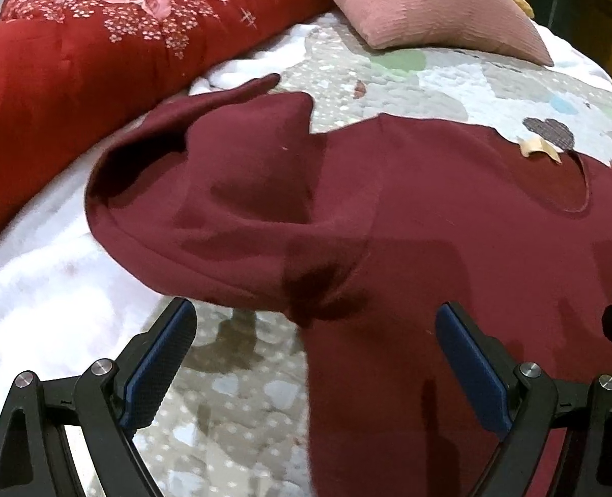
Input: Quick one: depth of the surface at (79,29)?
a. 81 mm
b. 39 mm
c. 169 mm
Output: c.
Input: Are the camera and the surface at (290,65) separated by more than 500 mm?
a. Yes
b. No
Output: b.
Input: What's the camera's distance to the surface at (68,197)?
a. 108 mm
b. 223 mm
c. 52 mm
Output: b.
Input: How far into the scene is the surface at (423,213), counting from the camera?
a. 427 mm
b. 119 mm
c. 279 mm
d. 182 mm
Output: d.
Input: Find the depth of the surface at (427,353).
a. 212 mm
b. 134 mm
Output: b.
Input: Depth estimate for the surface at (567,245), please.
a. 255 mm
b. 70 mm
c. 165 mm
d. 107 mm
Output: c.
